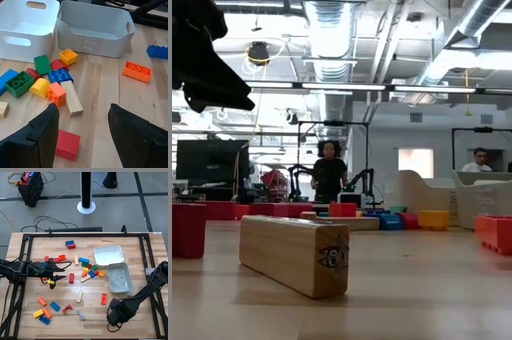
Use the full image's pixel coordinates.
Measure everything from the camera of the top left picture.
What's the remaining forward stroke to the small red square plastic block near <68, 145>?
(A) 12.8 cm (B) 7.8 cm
(B) 7.8 cm
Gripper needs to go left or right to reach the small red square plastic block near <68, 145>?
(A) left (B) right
(A) left
